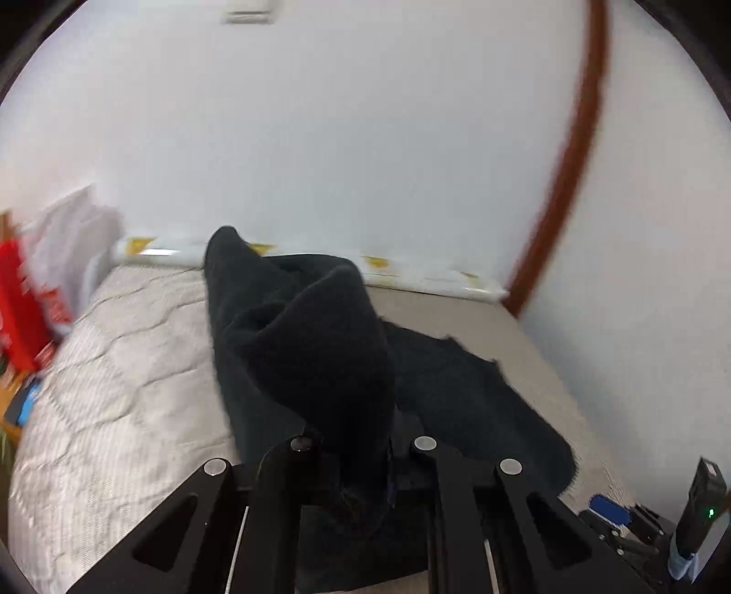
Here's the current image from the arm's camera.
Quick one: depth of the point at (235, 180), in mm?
446 mm

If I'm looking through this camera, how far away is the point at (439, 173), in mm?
540 mm

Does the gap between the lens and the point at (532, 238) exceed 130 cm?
no

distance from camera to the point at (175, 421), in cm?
23.3 cm

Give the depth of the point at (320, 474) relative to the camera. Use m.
0.070 m

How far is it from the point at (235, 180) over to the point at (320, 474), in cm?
53.2 cm

